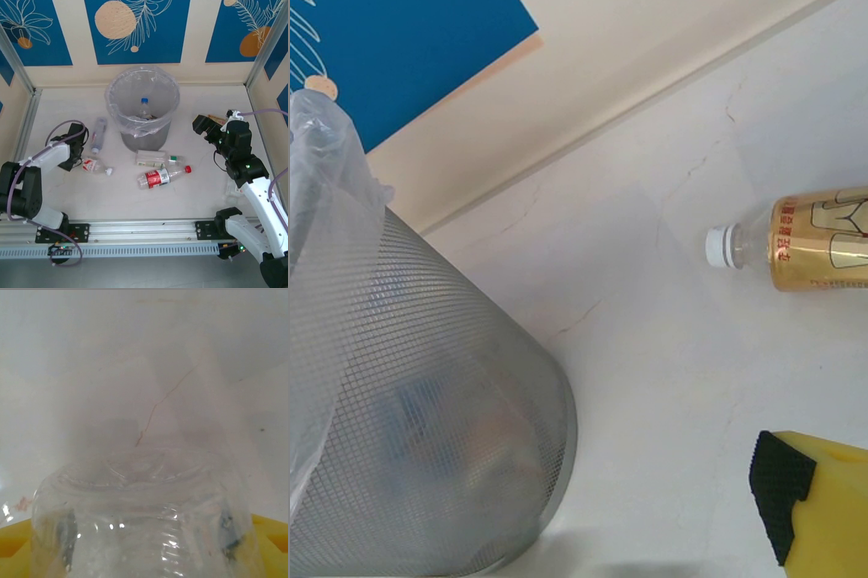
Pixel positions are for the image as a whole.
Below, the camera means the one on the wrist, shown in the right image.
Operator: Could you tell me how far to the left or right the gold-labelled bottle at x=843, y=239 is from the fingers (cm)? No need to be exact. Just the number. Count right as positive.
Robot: +19
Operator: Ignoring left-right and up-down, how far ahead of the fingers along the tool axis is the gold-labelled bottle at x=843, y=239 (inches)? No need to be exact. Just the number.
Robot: 8
